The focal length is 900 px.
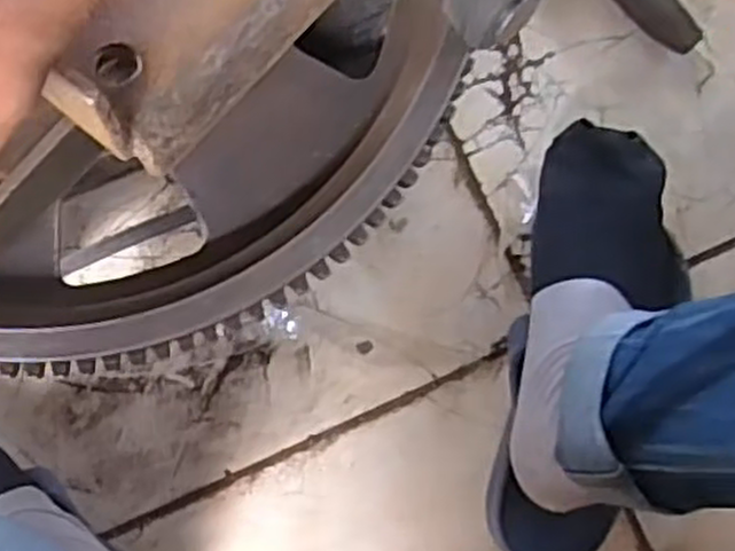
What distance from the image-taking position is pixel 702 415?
47.8 centimetres

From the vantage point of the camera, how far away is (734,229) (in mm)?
694

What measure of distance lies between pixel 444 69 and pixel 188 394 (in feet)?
1.272

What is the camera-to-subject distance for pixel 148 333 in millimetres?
289

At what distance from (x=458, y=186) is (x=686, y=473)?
262 millimetres

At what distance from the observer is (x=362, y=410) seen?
64.7cm

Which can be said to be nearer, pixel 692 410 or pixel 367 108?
pixel 367 108

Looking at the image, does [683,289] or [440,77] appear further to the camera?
[683,289]

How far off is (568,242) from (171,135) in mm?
437

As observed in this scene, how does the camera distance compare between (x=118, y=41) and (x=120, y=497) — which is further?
(x=120, y=497)

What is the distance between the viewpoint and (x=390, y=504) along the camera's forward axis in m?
0.660

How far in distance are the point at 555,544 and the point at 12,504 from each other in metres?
0.357

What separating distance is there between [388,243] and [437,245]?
36 mm

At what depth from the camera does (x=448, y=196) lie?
2.186 ft

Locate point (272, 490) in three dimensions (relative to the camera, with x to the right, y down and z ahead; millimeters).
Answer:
(-70, 153, 639)

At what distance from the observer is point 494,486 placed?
2.109 ft

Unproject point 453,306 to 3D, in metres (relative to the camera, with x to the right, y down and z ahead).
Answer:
(0.057, 0.022, 0.663)

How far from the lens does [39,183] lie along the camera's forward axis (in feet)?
0.845

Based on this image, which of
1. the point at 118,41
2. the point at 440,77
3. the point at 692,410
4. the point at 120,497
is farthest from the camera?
the point at 120,497

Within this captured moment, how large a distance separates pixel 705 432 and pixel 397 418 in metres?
0.234

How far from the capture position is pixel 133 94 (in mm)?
231

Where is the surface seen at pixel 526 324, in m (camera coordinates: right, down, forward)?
(0.101, 0.032, 0.622)

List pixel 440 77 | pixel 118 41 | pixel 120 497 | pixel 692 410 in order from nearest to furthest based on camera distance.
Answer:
pixel 118 41, pixel 440 77, pixel 692 410, pixel 120 497
